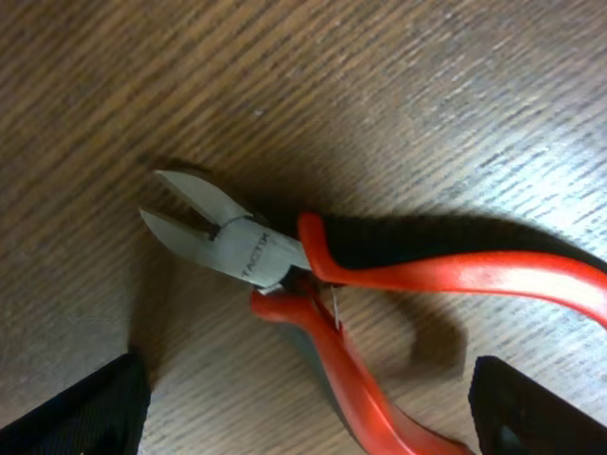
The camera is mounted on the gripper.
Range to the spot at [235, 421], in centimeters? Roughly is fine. Roughly 11 centimeters from the viewpoint.
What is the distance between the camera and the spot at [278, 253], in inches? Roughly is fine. 3 inches from the camera.
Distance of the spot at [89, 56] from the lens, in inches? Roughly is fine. The camera is 3 inches from the spot at [89, 56].
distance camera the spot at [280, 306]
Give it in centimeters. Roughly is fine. The camera is 8 centimeters from the spot at [280, 306].
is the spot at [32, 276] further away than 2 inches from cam Yep.
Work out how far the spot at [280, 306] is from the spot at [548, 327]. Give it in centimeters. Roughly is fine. Somewhere around 7 centimeters.
